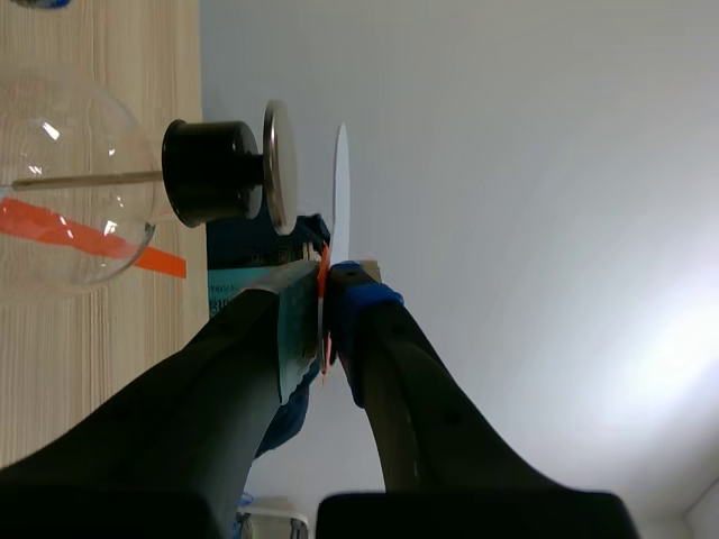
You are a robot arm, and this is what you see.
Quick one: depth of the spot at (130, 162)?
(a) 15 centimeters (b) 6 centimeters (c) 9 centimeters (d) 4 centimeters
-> a
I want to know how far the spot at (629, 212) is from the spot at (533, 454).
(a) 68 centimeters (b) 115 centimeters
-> b
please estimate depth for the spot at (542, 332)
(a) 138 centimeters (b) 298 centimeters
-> a
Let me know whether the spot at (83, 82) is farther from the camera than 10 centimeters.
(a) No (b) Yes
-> b
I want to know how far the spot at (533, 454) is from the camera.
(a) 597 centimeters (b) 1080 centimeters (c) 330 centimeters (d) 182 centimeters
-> d
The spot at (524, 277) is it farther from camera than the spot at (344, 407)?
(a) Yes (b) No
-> b
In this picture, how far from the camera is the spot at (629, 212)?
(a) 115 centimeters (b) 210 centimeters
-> a
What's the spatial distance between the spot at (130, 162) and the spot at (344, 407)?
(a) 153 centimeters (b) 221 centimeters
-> a
